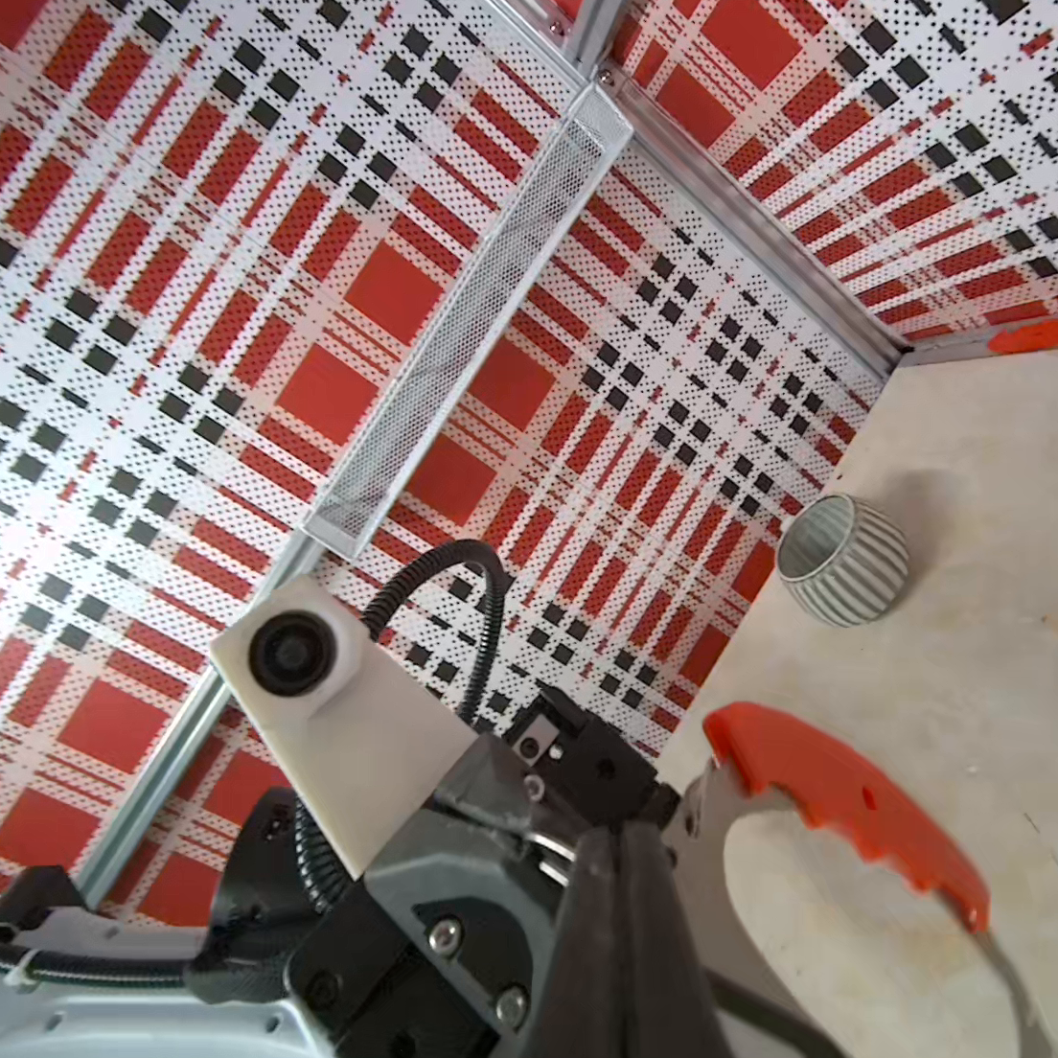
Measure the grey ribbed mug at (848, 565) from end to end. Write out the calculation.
Real size ≈ 10.8 cm
Edges: (799, 516), (889, 606)
Size in the image = √((889 - 799)² + (606 - 516)²) = 127 px
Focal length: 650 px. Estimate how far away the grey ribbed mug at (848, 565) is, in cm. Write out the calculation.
Depth = focal length × real size / size in the image = 650 × 10.8 / 127 = 55.3 cm
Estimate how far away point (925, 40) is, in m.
0.445
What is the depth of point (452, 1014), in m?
0.163
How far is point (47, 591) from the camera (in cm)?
59.7
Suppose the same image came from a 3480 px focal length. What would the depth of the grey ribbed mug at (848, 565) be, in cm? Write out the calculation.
Depth = focal length × real size / size in the image = 3480 × 10.8 / 127 = 295.9 cm
